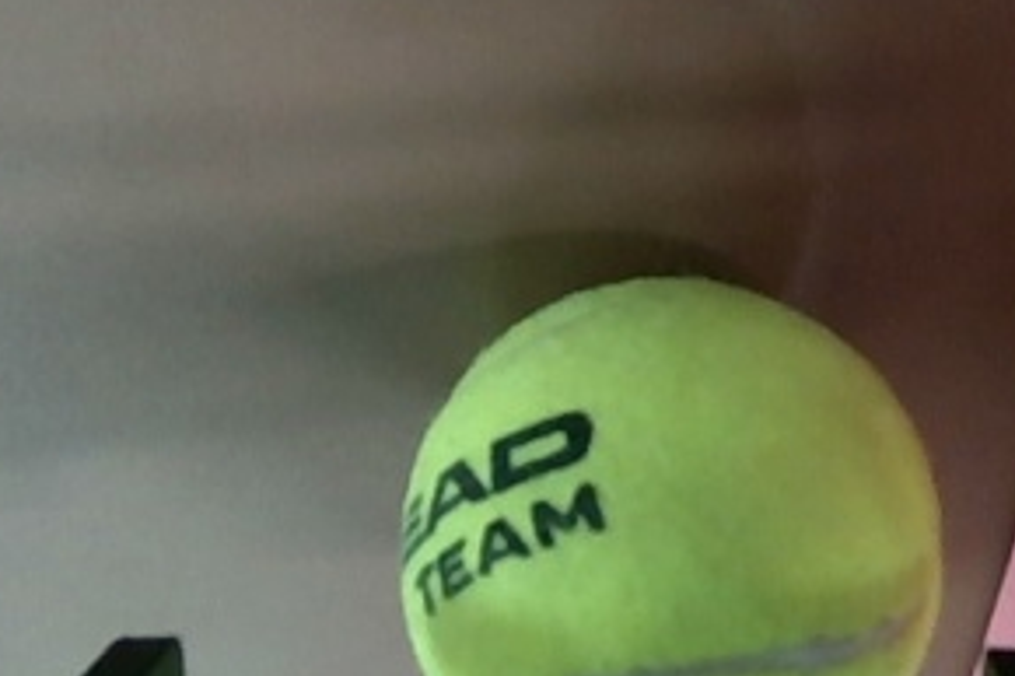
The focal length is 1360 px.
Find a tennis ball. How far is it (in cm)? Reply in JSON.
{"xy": [670, 513], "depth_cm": 13.9}
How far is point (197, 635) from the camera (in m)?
0.211
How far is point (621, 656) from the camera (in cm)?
13.8
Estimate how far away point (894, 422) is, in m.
0.155
